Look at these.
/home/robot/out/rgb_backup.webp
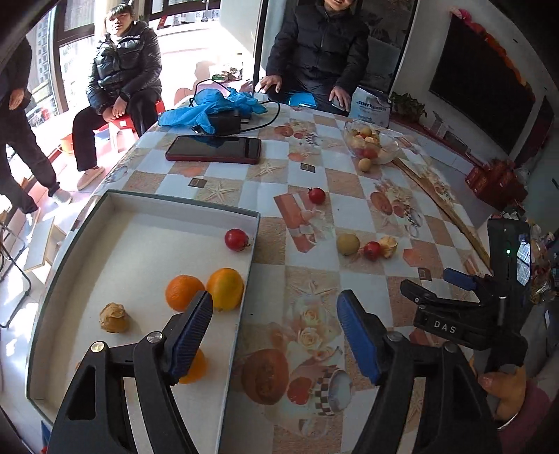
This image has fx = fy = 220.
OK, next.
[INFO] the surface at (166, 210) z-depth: 0.229 m
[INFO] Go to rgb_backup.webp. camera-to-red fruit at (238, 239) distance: 0.216 m
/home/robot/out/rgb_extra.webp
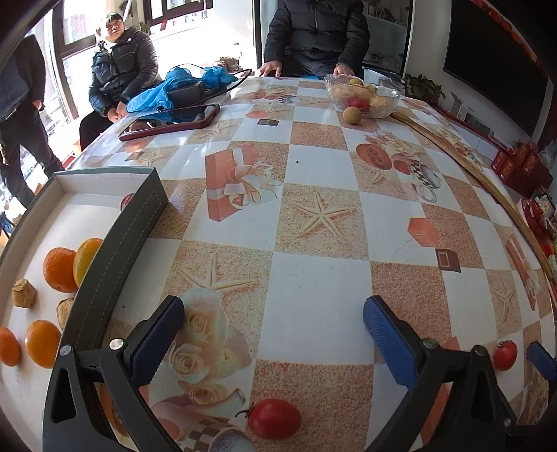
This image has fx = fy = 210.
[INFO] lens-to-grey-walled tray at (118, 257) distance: 0.112 m
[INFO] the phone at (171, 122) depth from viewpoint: 0.250 m
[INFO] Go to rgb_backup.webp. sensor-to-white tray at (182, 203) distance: 0.220 m
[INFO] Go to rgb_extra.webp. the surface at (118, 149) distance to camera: 0.234 m
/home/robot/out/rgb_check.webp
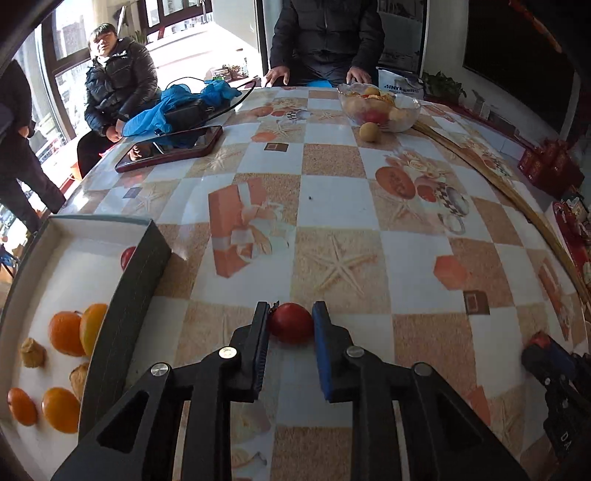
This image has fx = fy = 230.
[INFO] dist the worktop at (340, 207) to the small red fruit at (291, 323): 0.109 m
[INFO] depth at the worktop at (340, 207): 0.177 m
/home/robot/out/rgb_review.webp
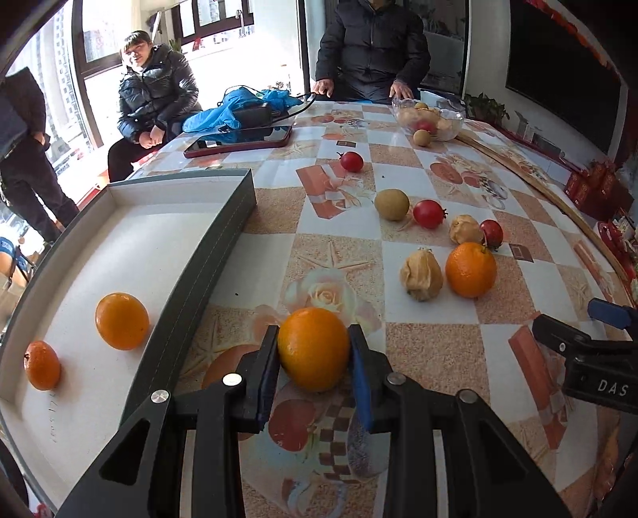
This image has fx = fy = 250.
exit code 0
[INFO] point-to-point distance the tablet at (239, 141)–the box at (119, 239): 0.213 m
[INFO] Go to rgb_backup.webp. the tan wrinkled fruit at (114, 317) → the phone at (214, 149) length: 0.289 m
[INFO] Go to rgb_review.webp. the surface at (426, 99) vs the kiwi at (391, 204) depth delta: 1.030 m
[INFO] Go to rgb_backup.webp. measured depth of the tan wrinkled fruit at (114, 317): 0.139 m
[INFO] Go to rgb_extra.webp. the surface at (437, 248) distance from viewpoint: 0.133 m
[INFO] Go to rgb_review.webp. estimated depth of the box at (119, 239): 0.189 m
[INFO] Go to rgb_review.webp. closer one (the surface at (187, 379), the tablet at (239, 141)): the surface at (187, 379)
